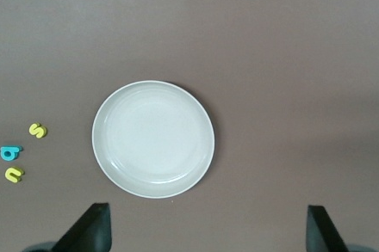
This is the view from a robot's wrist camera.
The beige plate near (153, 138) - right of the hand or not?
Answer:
no
